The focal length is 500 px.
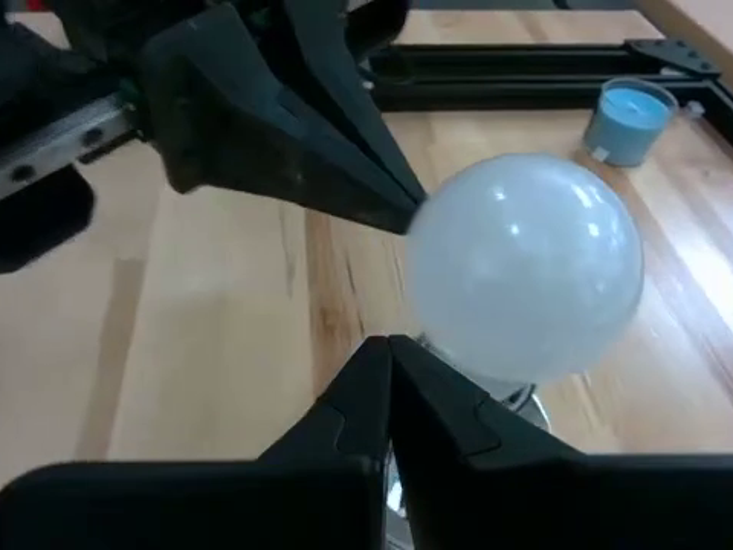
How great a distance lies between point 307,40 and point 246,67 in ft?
0.070

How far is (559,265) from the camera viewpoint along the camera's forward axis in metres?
0.108

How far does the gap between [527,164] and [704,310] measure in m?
0.227

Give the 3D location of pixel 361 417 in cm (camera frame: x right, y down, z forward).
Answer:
(-0.1, 2.0, 6.9)

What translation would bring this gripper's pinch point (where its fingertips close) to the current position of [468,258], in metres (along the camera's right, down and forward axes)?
(0.016, -0.021, 0.005)

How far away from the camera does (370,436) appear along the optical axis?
0.211 ft

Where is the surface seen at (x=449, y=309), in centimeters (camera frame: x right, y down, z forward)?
(1.9, 0.8, 11.7)

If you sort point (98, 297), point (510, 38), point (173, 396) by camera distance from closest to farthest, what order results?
point (173, 396)
point (98, 297)
point (510, 38)

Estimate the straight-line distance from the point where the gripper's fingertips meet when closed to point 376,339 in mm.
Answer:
9

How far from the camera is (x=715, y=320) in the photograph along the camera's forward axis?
0.280 meters

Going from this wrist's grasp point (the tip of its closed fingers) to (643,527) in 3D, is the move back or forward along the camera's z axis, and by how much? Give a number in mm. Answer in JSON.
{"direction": "back", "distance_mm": 73}

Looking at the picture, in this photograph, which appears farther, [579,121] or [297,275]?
[579,121]

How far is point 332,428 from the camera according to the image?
0.066 meters

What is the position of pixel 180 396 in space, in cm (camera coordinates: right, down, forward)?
(-8.8, 5.7, 23.2)

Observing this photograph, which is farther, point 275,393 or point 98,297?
point 98,297

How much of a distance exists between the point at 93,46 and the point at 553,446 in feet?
0.477

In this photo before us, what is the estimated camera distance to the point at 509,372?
0.373ft

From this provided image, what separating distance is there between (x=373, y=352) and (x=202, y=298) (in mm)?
195

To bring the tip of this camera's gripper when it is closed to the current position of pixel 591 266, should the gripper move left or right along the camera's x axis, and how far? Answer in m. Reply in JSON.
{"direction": "right", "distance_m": 0.041}

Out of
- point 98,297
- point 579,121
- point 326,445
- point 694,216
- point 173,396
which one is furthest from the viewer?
point 579,121

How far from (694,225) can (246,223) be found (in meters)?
0.289

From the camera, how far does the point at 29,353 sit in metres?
0.241

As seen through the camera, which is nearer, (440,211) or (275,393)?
(440,211)

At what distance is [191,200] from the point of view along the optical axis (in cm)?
31.6

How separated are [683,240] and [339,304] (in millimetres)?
223

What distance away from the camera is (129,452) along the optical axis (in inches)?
8.42

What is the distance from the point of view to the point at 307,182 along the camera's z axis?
5.64 inches
